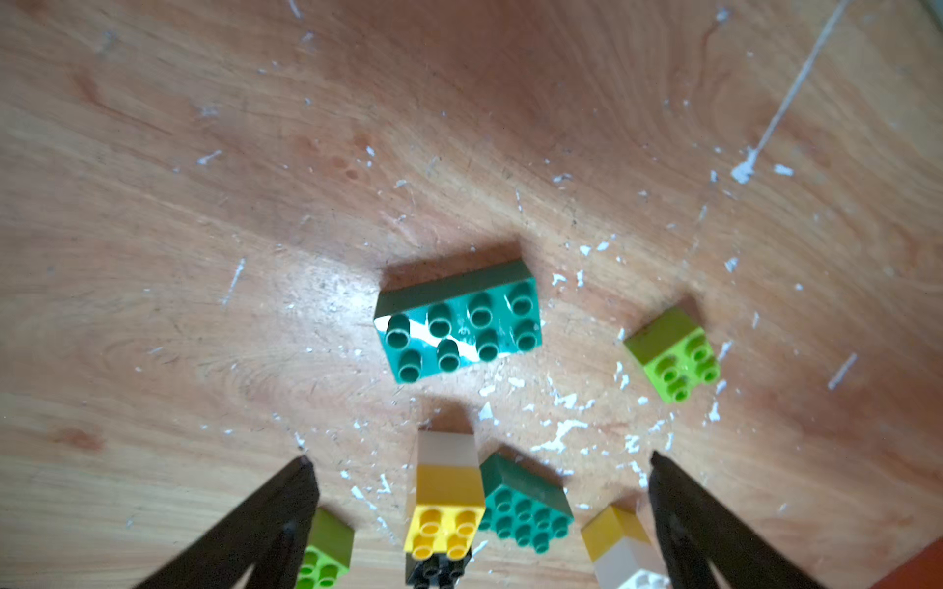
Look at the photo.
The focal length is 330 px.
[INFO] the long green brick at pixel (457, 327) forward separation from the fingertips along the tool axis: 4.8 cm
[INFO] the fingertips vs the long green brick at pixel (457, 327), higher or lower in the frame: lower
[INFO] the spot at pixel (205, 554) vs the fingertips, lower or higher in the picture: lower
